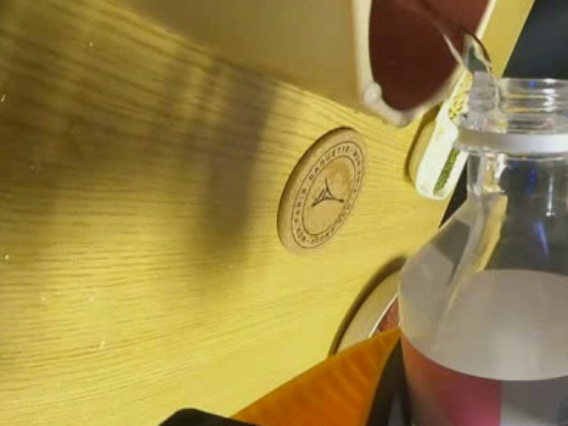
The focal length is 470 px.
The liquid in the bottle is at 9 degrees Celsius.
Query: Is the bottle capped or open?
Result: Open, with no cap
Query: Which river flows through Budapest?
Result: The Danube flows through Budapest.
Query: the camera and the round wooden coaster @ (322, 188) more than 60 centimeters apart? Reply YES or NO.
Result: NO
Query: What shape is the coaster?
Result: Round and flat
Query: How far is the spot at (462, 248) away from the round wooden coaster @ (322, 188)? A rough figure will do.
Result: approx. 20 centimeters
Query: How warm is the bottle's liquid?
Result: 9 degrees Celsius
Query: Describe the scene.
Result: A clear bottle is in the foreground on the right, over a light wood-grain table, with a pale container beside its neck. A tan disc with printed lettering lies on the table, and a white tray with something green on it sits near the far edge. Part of an orange and black gripper shows at the bottom.
